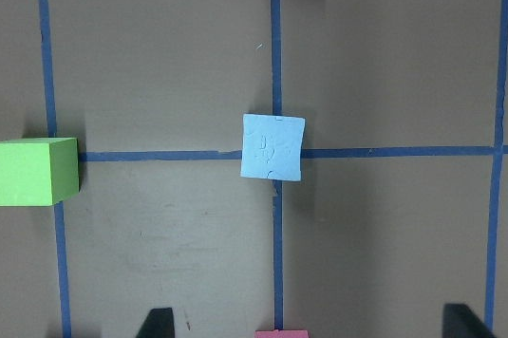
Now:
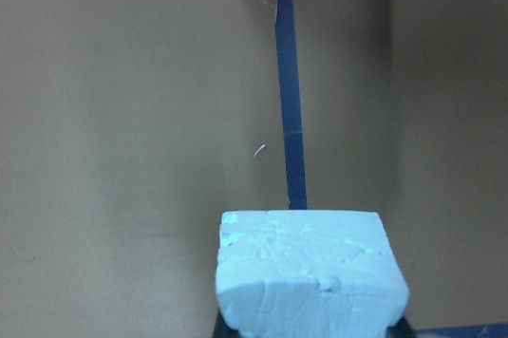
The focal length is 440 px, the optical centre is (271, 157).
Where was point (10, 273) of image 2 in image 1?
[128, 105]
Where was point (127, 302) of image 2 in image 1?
[187, 124]
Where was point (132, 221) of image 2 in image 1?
[193, 80]
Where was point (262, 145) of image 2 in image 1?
[261, 44]
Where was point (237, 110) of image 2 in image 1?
[250, 26]
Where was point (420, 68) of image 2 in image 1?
[338, 11]
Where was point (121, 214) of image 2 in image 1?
[188, 76]
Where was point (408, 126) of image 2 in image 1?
[332, 40]
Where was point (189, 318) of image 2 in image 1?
[218, 135]
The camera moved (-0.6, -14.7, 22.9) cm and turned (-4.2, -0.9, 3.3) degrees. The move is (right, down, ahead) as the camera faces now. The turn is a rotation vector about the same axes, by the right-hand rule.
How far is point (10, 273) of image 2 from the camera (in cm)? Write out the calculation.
Match in image 1: (128, 105)
Lens distortion: small
With the camera's turn undone = (128, 105) rotated by (4.2, 0.9, -3.3) degrees = (130, 81)
Disparity in y = 81 - 273 = -192 px
Pixels from centre = 81 - 157 = -76 px
Depth = (focal length * move down - pixels from centre * move ahead) / disparity = (440 * (-14.7) - (-76) * 22.9) / (-192) = (-6468 - (-1740.4)) / (-192) = -4727.6 / (-192) = 24.6 cm
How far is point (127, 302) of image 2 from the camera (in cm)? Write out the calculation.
Match in image 1: (187, 124)
Lens distortion: small
With the camera's turn undone = (187, 124) rotated by (4.2, 0.9, -3.3) degrees = (191, 96)
Disparity in y = 96 - 302 = -206 px
Pixels from centre = 96 - 157 = -61 px
Depth = (focal length * move down - pixels from centre * move ahead) / disparity = (440 * (-14.7) - (-61) * 22.9) / (-206) = (-6468 - (-1396.9)) / (-206) = -5071.1 / (-206) = 24.6 cm
